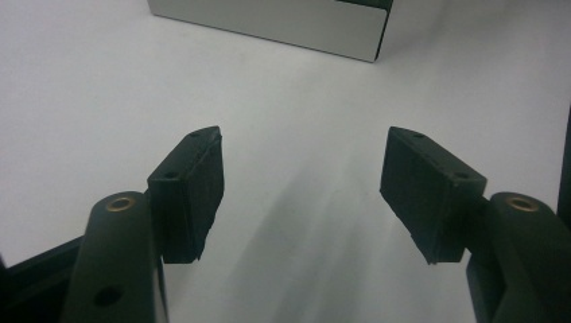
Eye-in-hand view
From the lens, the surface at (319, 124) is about 0.15 meters away.
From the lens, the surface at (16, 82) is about 0.18 meters away.
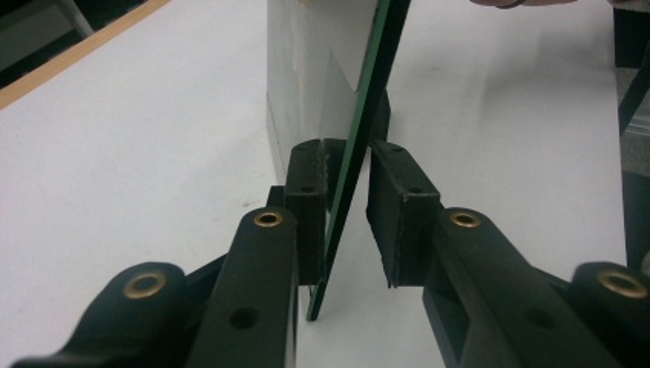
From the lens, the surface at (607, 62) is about 0.27 meters away.
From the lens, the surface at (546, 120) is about 0.23 meters away.
